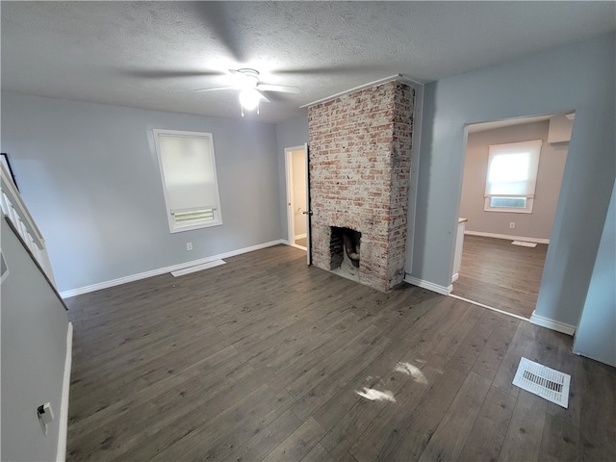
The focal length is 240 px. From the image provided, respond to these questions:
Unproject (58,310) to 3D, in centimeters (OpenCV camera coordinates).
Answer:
(-236, 75, 230)

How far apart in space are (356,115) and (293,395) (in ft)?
10.2

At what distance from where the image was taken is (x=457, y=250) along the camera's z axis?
350cm

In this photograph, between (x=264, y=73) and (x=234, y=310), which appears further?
(x=234, y=310)

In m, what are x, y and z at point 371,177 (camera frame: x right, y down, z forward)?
(0.82, -0.69, 3.14)

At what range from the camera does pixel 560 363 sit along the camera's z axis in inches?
80.0

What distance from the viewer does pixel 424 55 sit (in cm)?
220

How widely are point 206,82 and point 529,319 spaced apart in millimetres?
4339

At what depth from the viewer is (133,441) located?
1.53 m

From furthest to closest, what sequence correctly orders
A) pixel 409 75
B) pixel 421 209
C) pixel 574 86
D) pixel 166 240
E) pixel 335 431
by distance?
pixel 166 240 → pixel 421 209 → pixel 409 75 → pixel 574 86 → pixel 335 431

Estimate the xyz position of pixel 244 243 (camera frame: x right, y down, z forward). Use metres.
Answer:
(-1.33, 0.27, 5.13)

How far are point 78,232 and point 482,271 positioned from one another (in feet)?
19.8

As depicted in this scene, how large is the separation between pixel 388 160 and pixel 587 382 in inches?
101

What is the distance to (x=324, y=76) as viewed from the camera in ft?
8.57

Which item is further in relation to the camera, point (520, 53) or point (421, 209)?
point (421, 209)

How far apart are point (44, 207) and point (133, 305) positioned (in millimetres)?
1695

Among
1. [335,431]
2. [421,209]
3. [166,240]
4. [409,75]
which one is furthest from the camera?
[166,240]

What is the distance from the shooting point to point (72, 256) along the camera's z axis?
11.1 feet

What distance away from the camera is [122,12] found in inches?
59.2

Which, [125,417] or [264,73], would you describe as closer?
[125,417]

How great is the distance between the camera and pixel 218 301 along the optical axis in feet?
10.5

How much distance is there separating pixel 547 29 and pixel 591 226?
5.48 feet

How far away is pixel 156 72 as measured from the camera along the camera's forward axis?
2.38m
